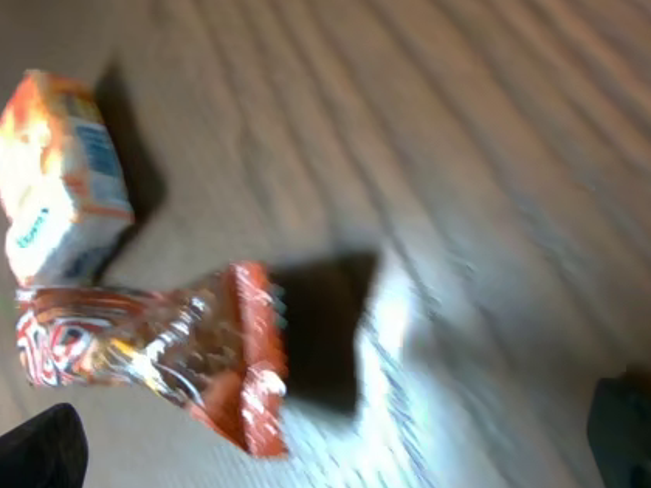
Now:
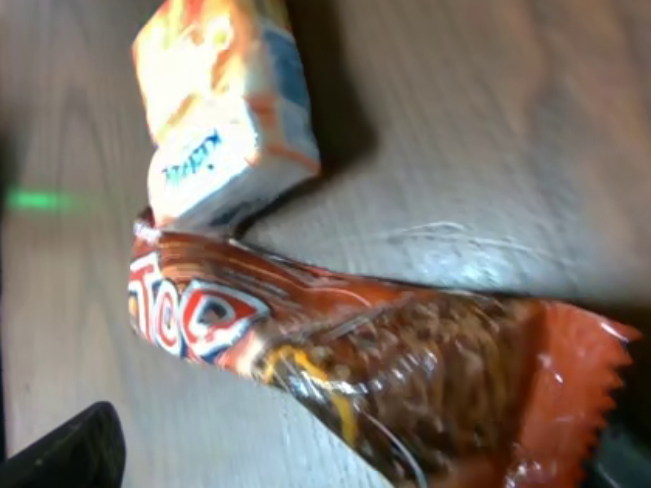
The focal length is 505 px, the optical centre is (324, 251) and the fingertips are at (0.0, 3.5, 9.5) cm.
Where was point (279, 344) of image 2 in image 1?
[107, 339]
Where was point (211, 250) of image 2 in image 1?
[73, 296]
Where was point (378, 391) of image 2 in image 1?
[162, 347]
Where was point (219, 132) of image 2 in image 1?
[48, 204]
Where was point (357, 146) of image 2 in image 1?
[157, 197]
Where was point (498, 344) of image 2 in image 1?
[216, 295]
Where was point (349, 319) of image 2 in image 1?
[149, 312]
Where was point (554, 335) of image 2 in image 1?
[239, 278]
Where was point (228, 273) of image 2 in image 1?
[86, 308]
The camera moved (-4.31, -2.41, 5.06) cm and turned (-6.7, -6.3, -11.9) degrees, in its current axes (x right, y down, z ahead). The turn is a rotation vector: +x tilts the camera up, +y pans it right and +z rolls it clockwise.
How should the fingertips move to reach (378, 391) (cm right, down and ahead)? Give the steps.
Match in image 1: (162, 347)
Lens distortion: small
Without the rotation = (162, 347) rotated by (6.7, 6.3, 11.9) degrees = (213, 257)
Parallax in x = 213 - 378 = -165 px
Pixels from centre = 213 - 324 = -111 px
Depth = (focal length · move right - pixels from centre · move ahead) / parallax = (505 · (-4.31) - (-111) · 5.06) / (-165) = (-2176.55 - (-561.66)) / (-165) = -1614.89 / (-165) = 9.8 cm
Right of the camera = (x - centre x) · depth / focal length = (378 - 324) · 9.8 / 505 = 1.0 cm
Down from the camera = (y - centre y) · depth / focal length = (391 - 251) · 9.8 / 505 = 2.7 cm
From the fingertips = (right, down, depth) - fingertips = (1.0, 2.7, 9.8) - (0.0, 3.5, 9.5) = (1.0, -0.8, 0.3) cm
Would closing now pinch that exact spot? maybe
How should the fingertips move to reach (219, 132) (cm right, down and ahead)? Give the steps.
Match in image 1: (48, 204)
Lens distortion: small
Without the rotation = (48, 204) rotated by (6.7, 6.3, 11.9) degrees = (131, 99)
Parallax in x = 131 - 219 = -88 px
Pixels from centre = 131 - 324 = -193 px
Depth = (focal length · move right - pixels from centre · move ahead) / parallax = (505 · (-4.31) - (-193) · 5.06) / (-88) = (-2176.55 - (-976.58)) / (-88) = -1199.97 / (-88) = 13.6 cm
Right of the camera = (x - centre x) · depth / focal length = (219 - 324) · 13.6 / 505 = -2.8 cm
Down from the camera = (y - centre y) · depth / focal length = (132 - 251) · 13.6 / 505 = -3.2 cm
From the fingertips = (right, down, depth) - fingertips = (-2.8, -3.2, 13.6) - (0.0, 3.5, 9.5) = (-2.8, -6.7, 4.1) cm
Would closing now pinch that exact spot? no
